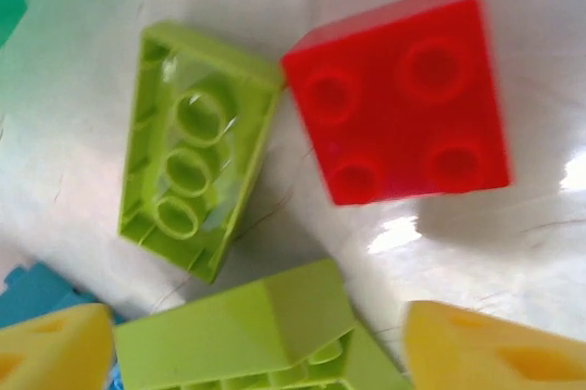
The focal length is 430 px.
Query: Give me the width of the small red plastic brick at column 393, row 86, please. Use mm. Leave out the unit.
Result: 30
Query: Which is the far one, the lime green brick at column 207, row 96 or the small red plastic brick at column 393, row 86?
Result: lime green brick
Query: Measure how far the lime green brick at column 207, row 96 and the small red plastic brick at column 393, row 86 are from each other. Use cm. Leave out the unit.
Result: 4.1
